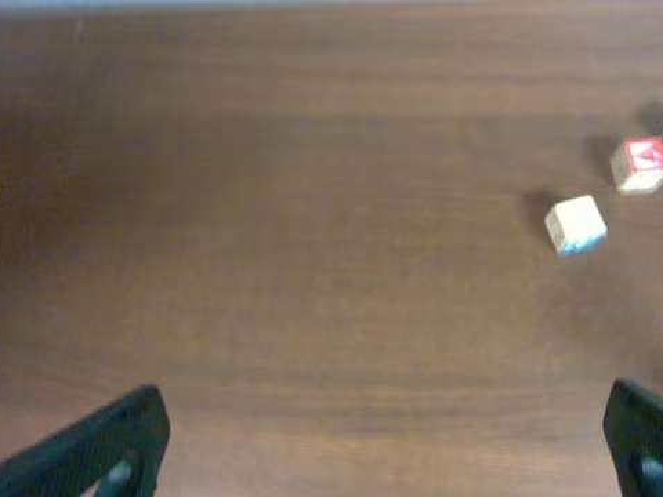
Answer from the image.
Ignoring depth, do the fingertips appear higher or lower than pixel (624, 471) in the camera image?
higher

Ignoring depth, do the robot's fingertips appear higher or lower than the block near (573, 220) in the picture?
lower

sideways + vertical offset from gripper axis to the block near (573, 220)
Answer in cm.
13.8 centimeters to the right, 5.6 centimeters down

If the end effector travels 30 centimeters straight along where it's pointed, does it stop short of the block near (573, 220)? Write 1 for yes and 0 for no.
0

